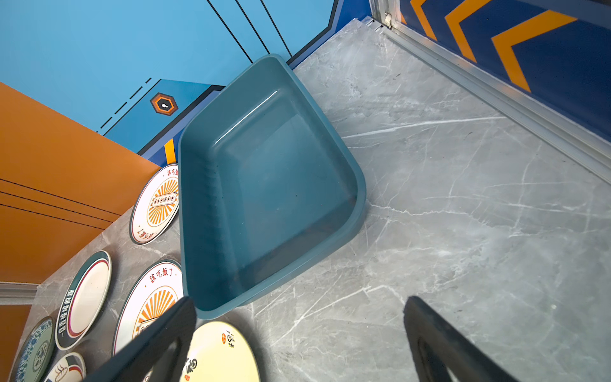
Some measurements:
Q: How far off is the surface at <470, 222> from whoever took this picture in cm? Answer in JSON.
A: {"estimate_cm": 21}
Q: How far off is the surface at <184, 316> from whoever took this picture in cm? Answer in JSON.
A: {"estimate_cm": 9}
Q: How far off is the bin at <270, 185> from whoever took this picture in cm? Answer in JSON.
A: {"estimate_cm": 35}
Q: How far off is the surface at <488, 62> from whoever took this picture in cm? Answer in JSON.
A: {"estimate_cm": 30}
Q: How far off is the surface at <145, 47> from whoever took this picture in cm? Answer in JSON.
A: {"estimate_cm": 36}
